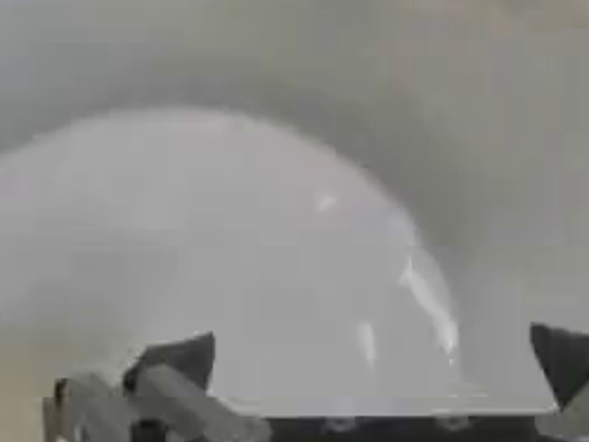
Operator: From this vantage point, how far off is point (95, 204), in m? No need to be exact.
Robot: 0.36 m
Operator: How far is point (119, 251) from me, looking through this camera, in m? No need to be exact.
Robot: 0.37 m
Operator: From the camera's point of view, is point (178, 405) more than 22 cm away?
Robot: No
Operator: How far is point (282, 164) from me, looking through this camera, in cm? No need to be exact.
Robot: 38 cm
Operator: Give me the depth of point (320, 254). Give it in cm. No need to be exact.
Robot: 41 cm
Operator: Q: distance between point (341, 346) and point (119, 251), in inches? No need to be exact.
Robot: 5 in
